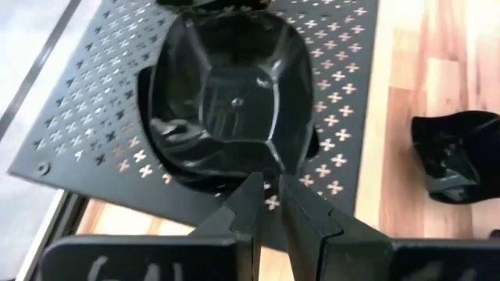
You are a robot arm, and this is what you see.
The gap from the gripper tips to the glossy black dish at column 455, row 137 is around 25.4 centimeters.
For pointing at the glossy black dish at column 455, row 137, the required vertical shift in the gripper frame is down.
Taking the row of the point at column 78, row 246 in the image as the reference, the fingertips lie above it.
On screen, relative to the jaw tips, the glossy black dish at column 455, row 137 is higher.
